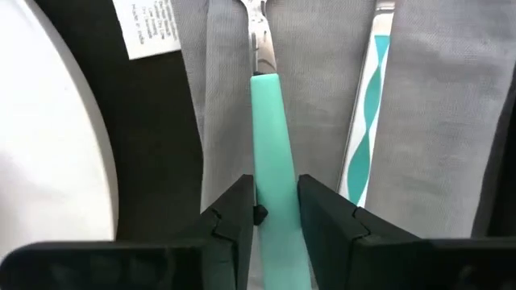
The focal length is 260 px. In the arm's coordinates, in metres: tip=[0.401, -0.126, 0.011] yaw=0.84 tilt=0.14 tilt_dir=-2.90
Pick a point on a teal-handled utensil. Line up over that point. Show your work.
Teal-handled utensil: pixel (272, 145)
Where the gripper would land: (283, 189)
Offset right in the image: about -0.005 m
Offset up in the image: about 0.019 m
Image right, in the arm's axes = (cos(yaw), sin(yaw)) = (cos(0.84), sin(0.84)) = (0.667, 0.745)
Image up, in the arm's axes = (-sin(yaw), cos(yaw)) = (-0.745, 0.667)
Move = offset right * image right + offset up * image up = -0.005 * (0.667, 0.745) + 0.019 * (-0.745, 0.667) = (-0.017, 0.009) m
Target = tip + move = (0.401, -0.126) + (-0.017, 0.009) = (0.384, -0.117) m
Distance to move = sqrt((-0.017)^2 + 0.009^2) = 0.019 m
Already lined up (within 0.02 m)? 0.019 < 0.02, so yes
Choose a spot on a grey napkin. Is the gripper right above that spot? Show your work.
Grey napkin: pixel (314, 89)
Where the gripper would land: (283, 189)
Offset right in the image: about 0.011 m
Offset up in the image: about 0.040 m
Image right, in the arm's axes = (cos(yaw), sin(yaw)) = (cos(0.84), sin(0.84)) = (0.667, 0.745)
Image up, in the arm's axes = (-sin(yaw), cos(yaw)) = (-0.745, 0.667)
Move = offset right * image right + offset up * image up = 0.011 * (0.667, 0.745) + 0.040 * (-0.745, 0.667) = (-0.022, 0.035) m
Target = tip + move = (0.401, -0.126) + (-0.022, 0.035) = (0.379, -0.091) m
Distance to move = sqrt((-0.022)^2 + 0.035^2) = 0.041 m
Lined up (within 0.02 m)? 0.041 >= 0.02, so no
